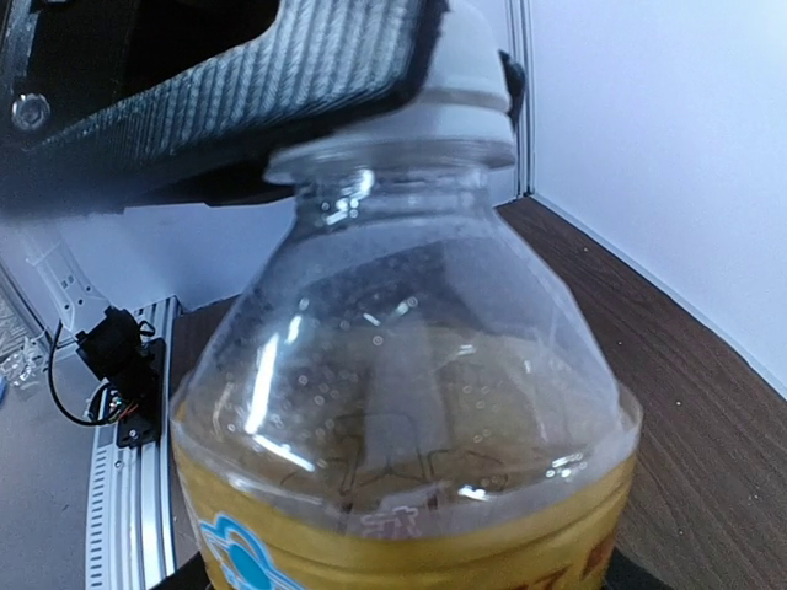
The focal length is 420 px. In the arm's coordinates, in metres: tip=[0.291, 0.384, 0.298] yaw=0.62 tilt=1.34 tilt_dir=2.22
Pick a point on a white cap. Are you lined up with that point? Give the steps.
White cap: at (462, 103)
Going straight down, the gripper lands at: (406, 515)
Offset right in the picture ~ 0.020 m
Offset up in the picture ~ 0.019 m
Picture right, in the arm's axes = (cos(yaw), sin(yaw)) = (cos(0.62), sin(0.62)) = (0.814, 0.581)
Picture up, in the arm's axes = (-sin(yaw), cos(yaw)) = (-0.581, 0.814)
Move = offset right * picture right + offset up * picture up = 0.020 * (0.814, 0.581) + 0.019 * (-0.581, 0.814) = (0.005, 0.027) m
New position = tip + move = (0.291, 0.384) + (0.005, 0.027) = (0.296, 0.411) m
Distance to move = sqrt(0.005**2 + 0.027**2) = 0.027 m
Lined up (within 0.02 m)? 0.027 >= 0.02, so no
